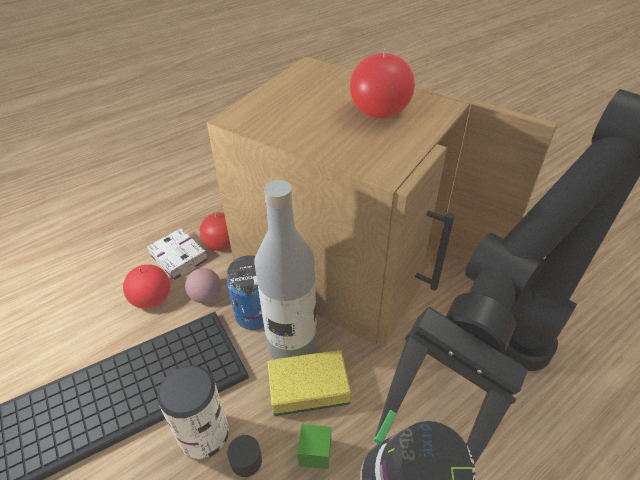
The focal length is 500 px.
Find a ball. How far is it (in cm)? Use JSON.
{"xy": [203, 285], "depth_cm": 78.0}
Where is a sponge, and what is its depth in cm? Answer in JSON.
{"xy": [308, 382], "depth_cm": 67.5}
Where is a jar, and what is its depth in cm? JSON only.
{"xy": [245, 293], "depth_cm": 71.3}
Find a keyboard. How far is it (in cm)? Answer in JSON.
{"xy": [107, 400], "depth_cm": 67.8}
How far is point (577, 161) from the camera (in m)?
0.560
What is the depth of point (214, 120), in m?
0.662
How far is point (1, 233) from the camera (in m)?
0.943
